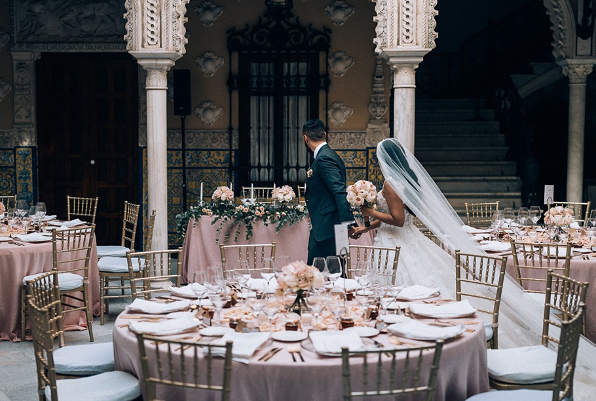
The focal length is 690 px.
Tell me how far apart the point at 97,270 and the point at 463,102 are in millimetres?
8313

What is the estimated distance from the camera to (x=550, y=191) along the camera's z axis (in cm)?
720

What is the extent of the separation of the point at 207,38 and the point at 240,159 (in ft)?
6.06

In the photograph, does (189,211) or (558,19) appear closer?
(189,211)

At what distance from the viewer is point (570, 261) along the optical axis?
5.26 meters

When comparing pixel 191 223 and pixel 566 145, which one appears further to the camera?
pixel 566 145

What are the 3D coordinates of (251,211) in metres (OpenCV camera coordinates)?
(-0.48, 0.11, 6.96)

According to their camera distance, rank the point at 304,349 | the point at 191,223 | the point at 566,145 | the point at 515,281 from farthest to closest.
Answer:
the point at 566,145, the point at 191,223, the point at 515,281, the point at 304,349

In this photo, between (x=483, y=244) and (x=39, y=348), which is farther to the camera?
(x=483, y=244)

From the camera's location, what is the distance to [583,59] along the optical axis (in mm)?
10011

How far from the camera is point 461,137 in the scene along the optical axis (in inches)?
455

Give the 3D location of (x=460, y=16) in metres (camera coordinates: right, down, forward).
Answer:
(3.48, -3.94, 14.79)

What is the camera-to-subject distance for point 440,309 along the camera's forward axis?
3655 millimetres

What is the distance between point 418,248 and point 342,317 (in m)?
2.00

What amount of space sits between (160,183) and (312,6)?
4.01 meters

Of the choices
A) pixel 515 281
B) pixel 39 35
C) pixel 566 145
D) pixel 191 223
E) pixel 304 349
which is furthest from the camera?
pixel 566 145

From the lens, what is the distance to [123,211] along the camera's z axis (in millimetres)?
10127

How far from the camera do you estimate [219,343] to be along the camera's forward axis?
310 centimetres

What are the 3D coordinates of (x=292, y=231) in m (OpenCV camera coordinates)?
(-0.06, 0.32, 7.05)

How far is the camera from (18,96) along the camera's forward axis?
388 inches

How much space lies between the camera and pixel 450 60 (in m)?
14.9

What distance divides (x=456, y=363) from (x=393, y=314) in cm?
53

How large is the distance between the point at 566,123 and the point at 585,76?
263cm
